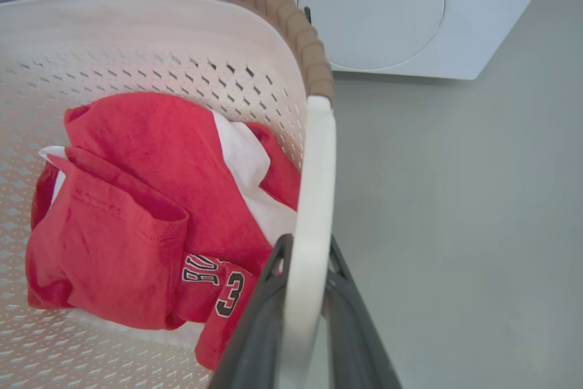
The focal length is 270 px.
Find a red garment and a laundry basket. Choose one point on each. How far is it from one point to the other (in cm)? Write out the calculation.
Red garment: at (150, 249), depth ≈ 16.9 cm
Laundry basket: at (52, 54), depth ≈ 16.7 cm
Offset in the image plane ≈ 14.5 cm
Depth offset = 16.9 - 16.7 = 0.2 cm
Distance = sqrt(offset in the image plane^2 + depth offset^2) = sqrt(14.5^2 + 0.2^2) = 14.5 cm
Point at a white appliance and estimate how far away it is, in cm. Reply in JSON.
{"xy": [412, 26], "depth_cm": 20.7}
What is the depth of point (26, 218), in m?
0.209
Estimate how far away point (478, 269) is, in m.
0.222
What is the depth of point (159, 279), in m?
0.168
